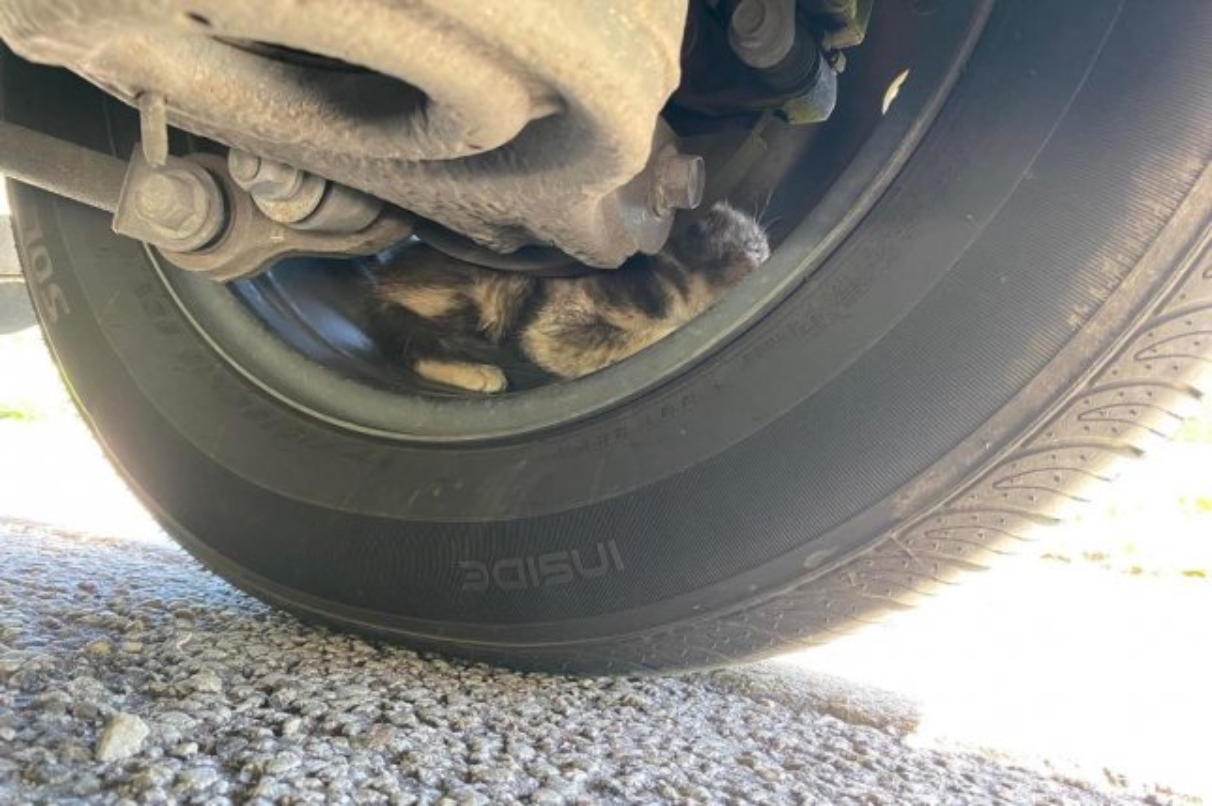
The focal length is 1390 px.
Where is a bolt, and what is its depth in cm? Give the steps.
Pixel: (264, 175)
Opposite edges: (228, 162), (299, 188)
Span in pixels = √((299 - 228)² + (188 - 162)²) = 76 px
Actual span ≈ 3.1 cm
Depth = focal length · actual span / span in pixels = 1390 · 3.1 / 76 = 56.7 cm
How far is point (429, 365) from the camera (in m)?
0.739
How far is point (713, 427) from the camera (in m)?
0.590
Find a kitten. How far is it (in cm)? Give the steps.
Pixel: (555, 309)
Opposite edges: (382, 335), (769, 252)
Span in pixels = √((769 - 382)² + (335 - 252)²) = 396 px
Actual span ≈ 20.6 cm
Depth = focal length · actual span / span in pixels = 1390 · 20.6 / 396 = 72.3 cm
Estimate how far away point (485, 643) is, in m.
0.634
